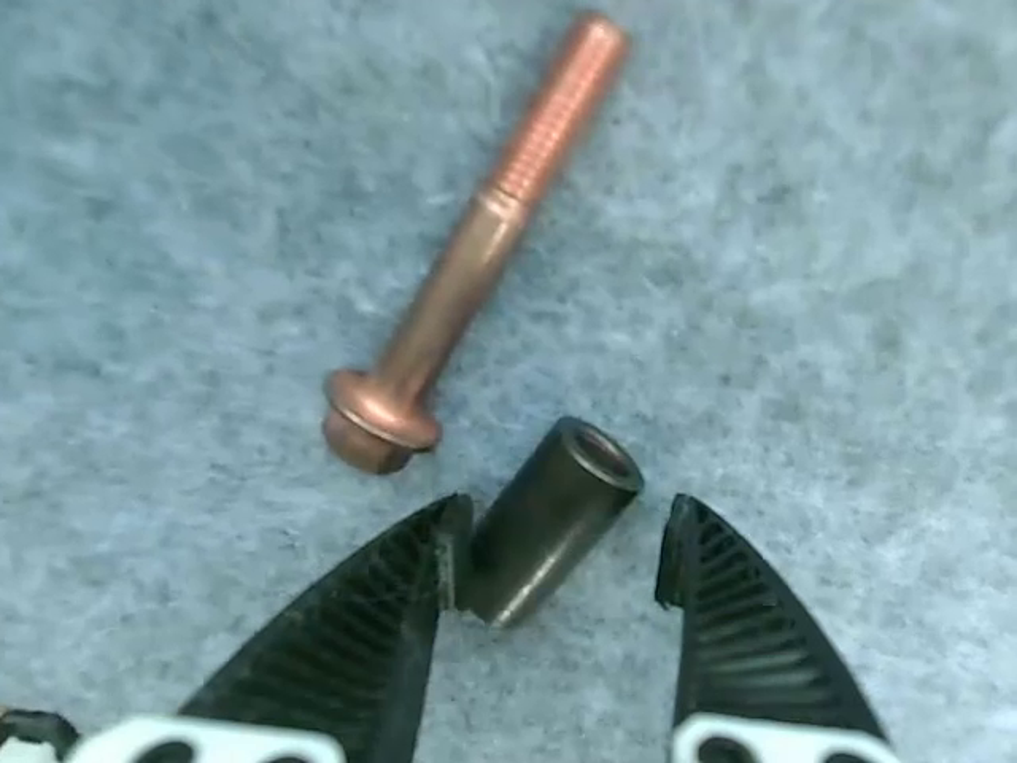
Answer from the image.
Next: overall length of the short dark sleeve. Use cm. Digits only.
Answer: 3.7
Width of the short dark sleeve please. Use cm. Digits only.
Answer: 1.7
